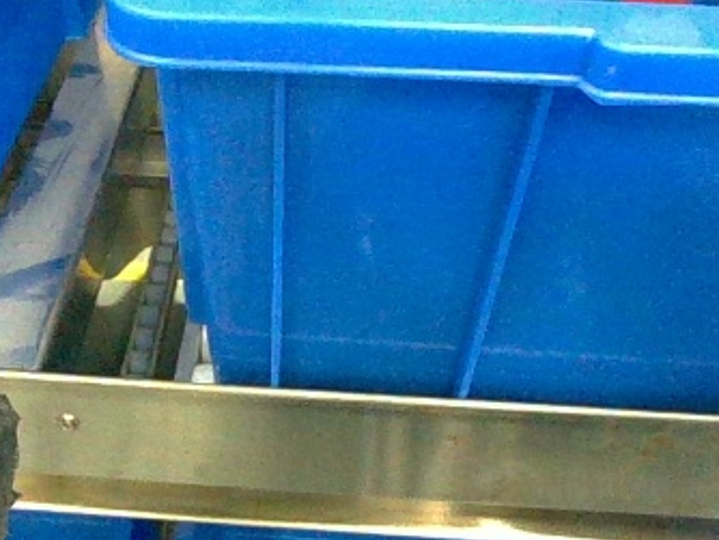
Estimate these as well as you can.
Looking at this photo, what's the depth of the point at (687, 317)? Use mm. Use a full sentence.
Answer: From the lens, the point at (687, 317) is about 280 millimetres away.
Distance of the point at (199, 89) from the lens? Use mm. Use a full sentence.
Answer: The camera sees the point at (199, 89) at a depth of 215 millimetres.
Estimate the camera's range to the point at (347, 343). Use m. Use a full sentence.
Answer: Along the camera's viewing axis, the point at (347, 343) is 0.293 metres out.
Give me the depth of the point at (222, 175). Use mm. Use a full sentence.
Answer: The point at (222, 175) is at a depth of 238 millimetres.
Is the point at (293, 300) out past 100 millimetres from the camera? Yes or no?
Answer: yes
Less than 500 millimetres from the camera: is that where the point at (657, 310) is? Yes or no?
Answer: yes
